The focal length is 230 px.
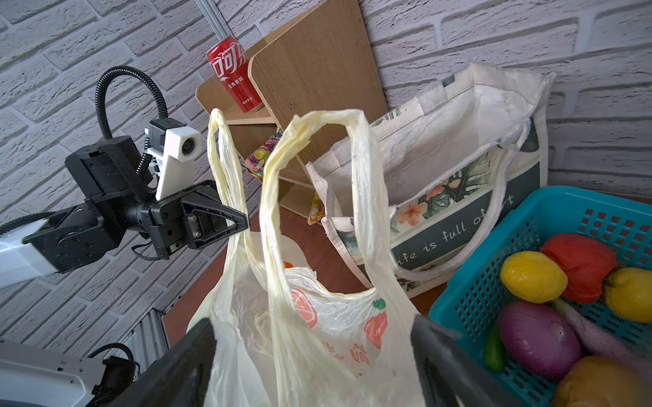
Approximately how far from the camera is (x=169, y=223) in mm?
263

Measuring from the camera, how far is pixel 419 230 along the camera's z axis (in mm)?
317

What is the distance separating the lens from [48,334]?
23.70 inches

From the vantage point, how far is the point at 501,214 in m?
0.318

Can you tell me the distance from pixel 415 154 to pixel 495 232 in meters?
0.155

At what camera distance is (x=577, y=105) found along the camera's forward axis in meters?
0.343

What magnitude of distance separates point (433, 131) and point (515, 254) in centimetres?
19.4

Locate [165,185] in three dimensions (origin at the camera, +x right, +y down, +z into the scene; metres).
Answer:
(-0.169, -0.014, 0.264)

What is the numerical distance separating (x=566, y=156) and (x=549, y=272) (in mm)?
256

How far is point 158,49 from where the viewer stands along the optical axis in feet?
2.104

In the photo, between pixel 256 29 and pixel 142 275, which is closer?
pixel 256 29

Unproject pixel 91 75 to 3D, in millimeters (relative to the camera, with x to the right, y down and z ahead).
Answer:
(-544, -283, 564)

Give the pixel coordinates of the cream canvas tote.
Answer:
[459,158]

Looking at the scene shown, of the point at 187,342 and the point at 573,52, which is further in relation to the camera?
the point at 573,52

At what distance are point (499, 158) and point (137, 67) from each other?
82.4cm

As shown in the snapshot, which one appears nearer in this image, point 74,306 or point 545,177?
point 545,177

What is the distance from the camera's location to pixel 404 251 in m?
0.326

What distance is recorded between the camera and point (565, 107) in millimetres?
353
